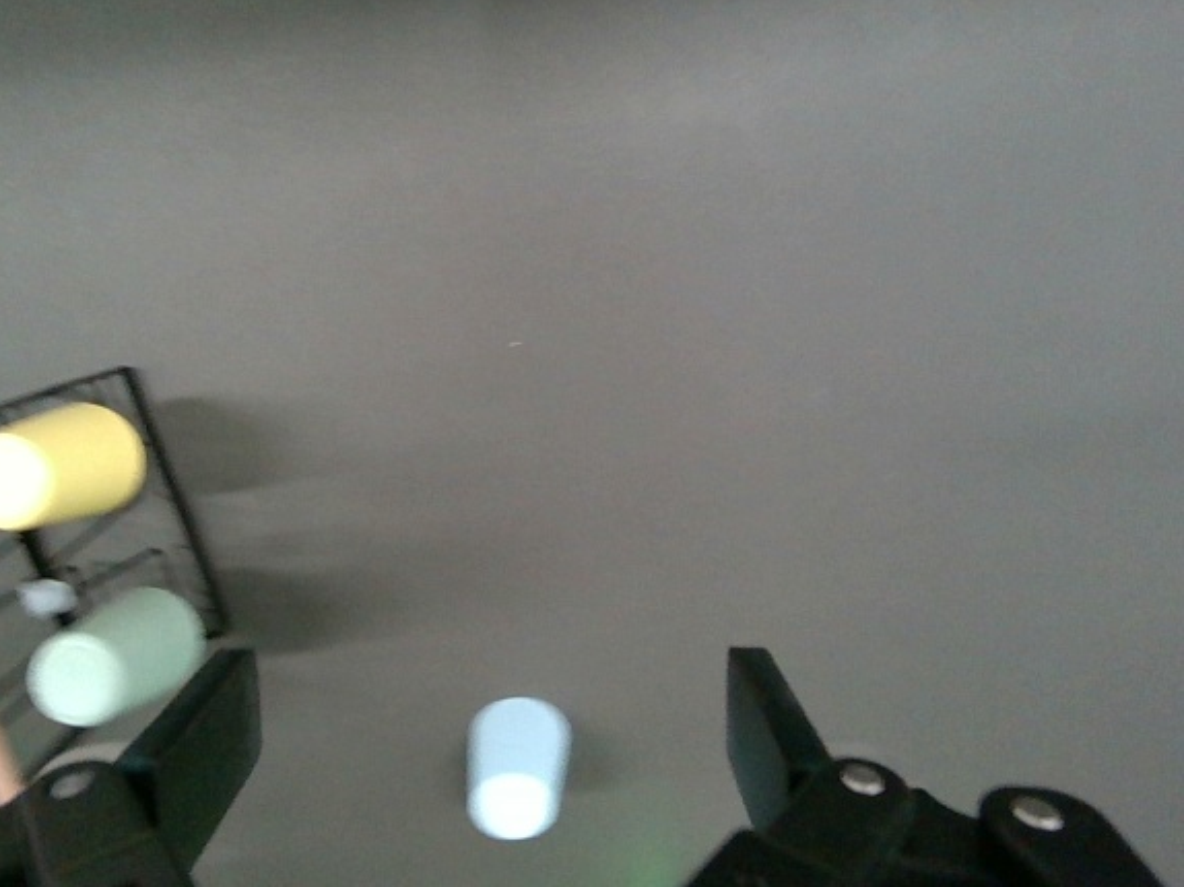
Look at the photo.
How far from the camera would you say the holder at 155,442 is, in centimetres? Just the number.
61

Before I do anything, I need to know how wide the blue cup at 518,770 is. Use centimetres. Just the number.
8

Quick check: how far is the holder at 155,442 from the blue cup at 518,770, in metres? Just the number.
0.37

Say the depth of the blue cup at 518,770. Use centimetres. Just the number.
58

